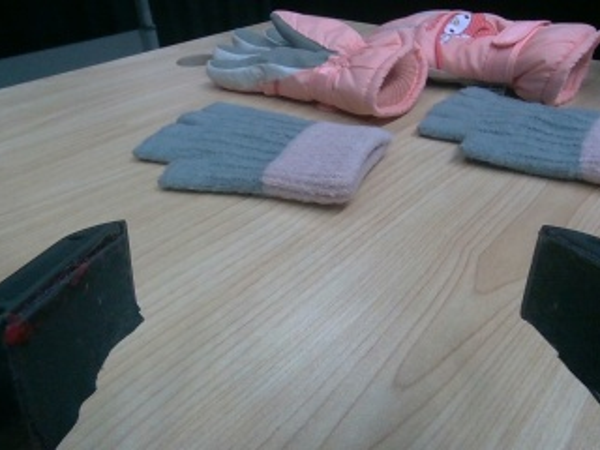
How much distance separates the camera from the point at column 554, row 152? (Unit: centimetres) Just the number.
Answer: 24.2
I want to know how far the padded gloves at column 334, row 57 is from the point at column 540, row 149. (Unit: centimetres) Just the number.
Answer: 16.3
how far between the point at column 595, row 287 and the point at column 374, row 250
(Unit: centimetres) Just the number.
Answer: 12.2
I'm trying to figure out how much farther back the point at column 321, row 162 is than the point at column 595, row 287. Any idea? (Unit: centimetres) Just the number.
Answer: 15.6
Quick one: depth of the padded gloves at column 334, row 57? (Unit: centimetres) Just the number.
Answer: 31.9
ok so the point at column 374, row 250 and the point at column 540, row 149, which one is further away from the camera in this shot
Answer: point at column 540, row 149
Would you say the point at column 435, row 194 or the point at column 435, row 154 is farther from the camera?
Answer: point at column 435, row 154
